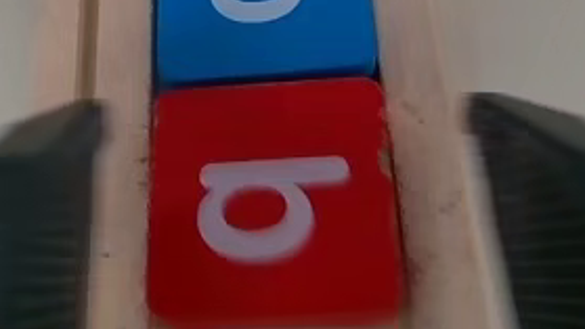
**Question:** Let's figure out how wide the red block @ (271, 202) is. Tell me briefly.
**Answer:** The estimated width of the red block @ (271, 202) is 30 mm.

